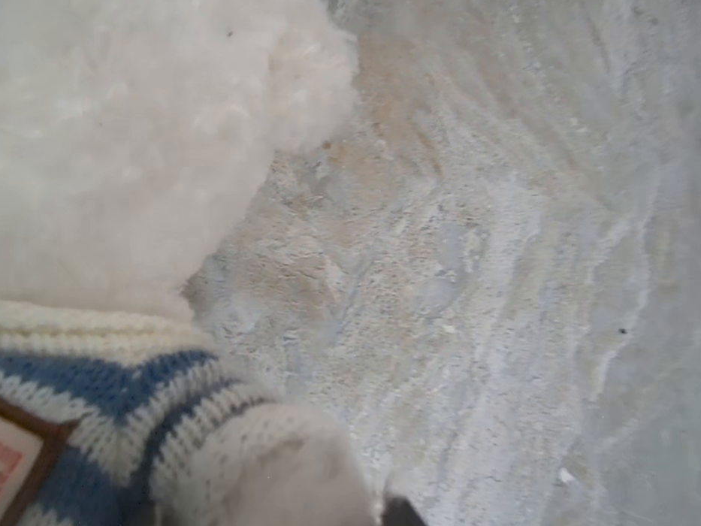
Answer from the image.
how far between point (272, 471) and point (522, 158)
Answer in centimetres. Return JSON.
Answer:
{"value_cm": 22.0}
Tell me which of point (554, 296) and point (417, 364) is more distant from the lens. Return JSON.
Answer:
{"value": "point (554, 296)"}
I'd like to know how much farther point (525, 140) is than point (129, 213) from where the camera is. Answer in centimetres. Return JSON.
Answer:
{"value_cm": 16.4}
